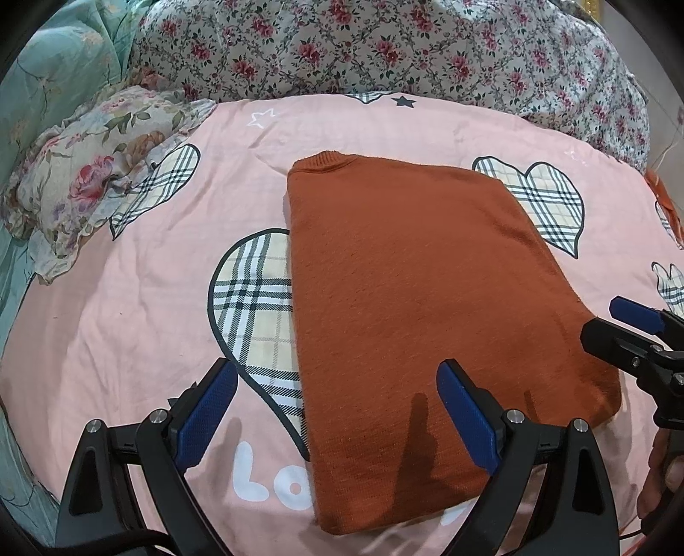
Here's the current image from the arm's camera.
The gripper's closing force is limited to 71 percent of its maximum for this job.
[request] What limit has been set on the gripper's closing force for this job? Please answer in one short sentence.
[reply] The closing force is limited to 71 percent of its maximum.
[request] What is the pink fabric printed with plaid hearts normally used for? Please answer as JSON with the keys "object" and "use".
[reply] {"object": "pink bed cover", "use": "covering a bed"}
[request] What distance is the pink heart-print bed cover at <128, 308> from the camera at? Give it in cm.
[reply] 20.2 cm
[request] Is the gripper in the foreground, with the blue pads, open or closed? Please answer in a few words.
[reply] It is open.
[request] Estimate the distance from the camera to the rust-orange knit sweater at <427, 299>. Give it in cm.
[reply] 16.4 cm
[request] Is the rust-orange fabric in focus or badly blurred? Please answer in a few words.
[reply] Reasonably in focus.
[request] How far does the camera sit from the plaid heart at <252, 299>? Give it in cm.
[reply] 20.9 cm
